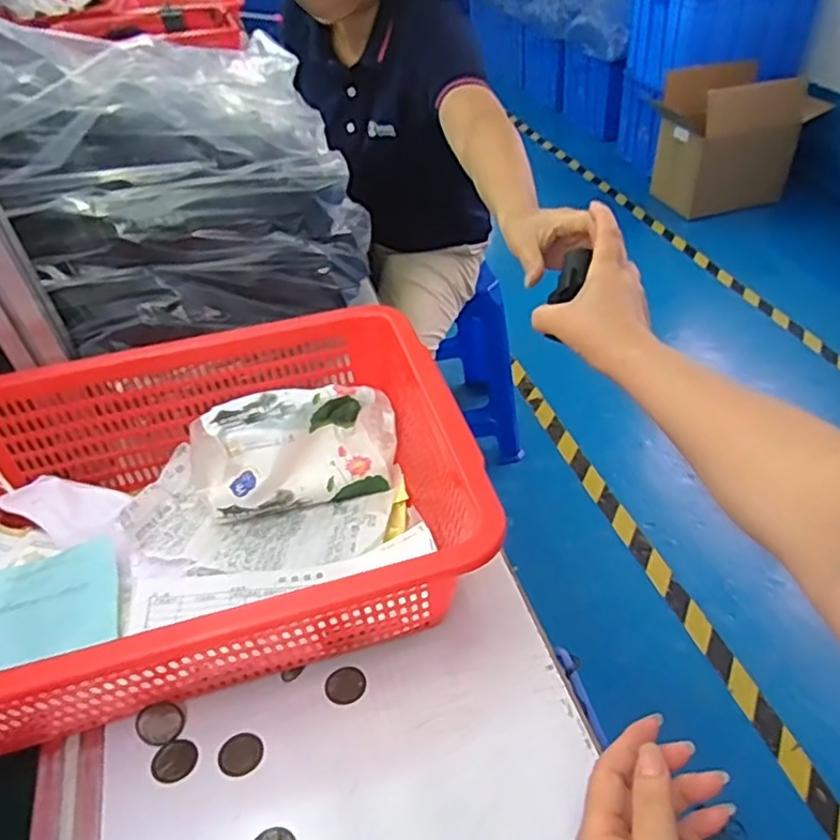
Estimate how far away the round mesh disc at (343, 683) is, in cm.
46.1
